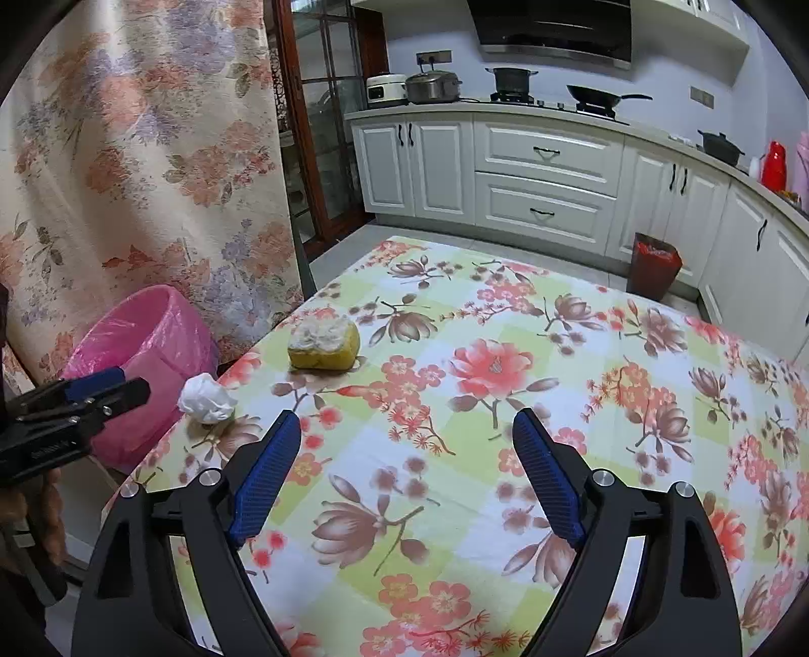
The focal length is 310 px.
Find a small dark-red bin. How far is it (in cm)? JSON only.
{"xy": [656, 265], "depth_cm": 101.9}
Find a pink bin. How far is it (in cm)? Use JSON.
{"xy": [155, 336], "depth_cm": 25.6}
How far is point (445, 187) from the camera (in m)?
1.58
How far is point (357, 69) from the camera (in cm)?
158.1
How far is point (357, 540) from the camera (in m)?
0.18
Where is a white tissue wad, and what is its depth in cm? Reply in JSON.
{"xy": [206, 400], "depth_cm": 23.9}
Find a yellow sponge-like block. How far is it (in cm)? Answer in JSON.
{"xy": [321, 343], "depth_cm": 28.8}
